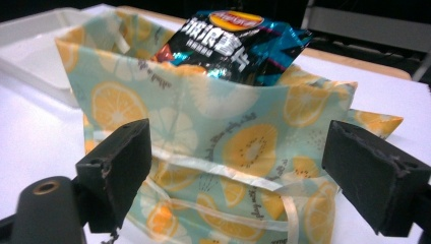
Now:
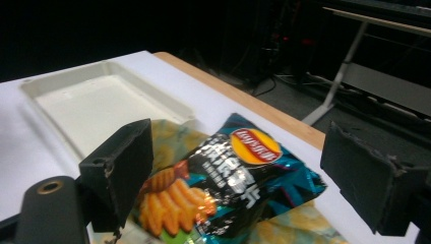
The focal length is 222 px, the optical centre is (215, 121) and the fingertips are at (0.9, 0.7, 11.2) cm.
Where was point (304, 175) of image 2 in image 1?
[289, 35]
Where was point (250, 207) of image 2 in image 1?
[242, 71]
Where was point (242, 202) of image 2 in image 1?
[233, 65]
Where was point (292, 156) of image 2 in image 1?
[274, 20]
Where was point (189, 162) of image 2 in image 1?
[171, 45]
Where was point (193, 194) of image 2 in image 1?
[183, 70]
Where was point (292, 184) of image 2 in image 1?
[279, 49]
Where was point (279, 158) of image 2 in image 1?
[261, 22]
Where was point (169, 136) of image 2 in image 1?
[145, 38]
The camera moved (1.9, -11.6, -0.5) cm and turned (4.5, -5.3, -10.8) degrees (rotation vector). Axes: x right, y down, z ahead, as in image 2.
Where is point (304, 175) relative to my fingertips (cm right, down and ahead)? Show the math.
Same point in image 1: (289, 35)
Lens distortion: small
Corrected for the turn = (289, 35) rotated by (-4.5, 5.3, 10.8) degrees = (324, 69)
Shift in y = 69 - 175 = -106 px
Pixels from centre = 69 - 121 = -52 px
Depth = (focal length · move down - pixels from centre · move ahead) / shift = (222 · (-11.6) - (-52) · (-0.5)) / (-106) = (-2575.2 - 26) / (-106) = -2601.2 / (-106) = 24.5 cm
Right of the camera = (x - centre x) · depth / focal length = (304 - 215) · 24.5 / 222 = 9.8 cm
Down from the camera = (y - centre y) · depth / focal length = (175 - 121) · 24.5 / 222 = 6.0 cm
From the fingertips = (right, down, depth) - fingertips = (9.8, 6.0, 24.5) - (0.9, 0.7, 11.2) = (8.9, 5.3, 13.3) cm
Would closing now pinch that exact spot? no
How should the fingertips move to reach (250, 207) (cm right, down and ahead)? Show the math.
Same point in image 1: (242, 71)
Lens distortion: small
Corrected for the turn = (242, 71) rotated by (-4.5, 5.3, 10.8) degrees = (270, 96)
Shift in y = 96 - 207 = -111 px
Pixels from centre = 96 - 121 = -25 px
Depth = (focal length · move down - pixels from centre · move ahead) / shift = (222 · (-11.6) - (-25) · (-0.5)) / (-111) = (-2575.2 - 12.5) / (-111) = -2587.7 / (-111) = 23.3 cm
Right of the camera = (x - centre x) · depth / focal length = (250 - 215) · 23.3 / 222 = 3.7 cm
Down from the camera = (y - centre y) · depth / focal length = (207 - 121) · 23.3 / 222 = 9.0 cm
From the fingertips = (right, down, depth) - fingertips = (3.7, 9.0, 23.3) - (0.9, 0.7, 11.2) = (2.8, 8.3, 12.1) cm
Would closing now pinch that exact spot? no
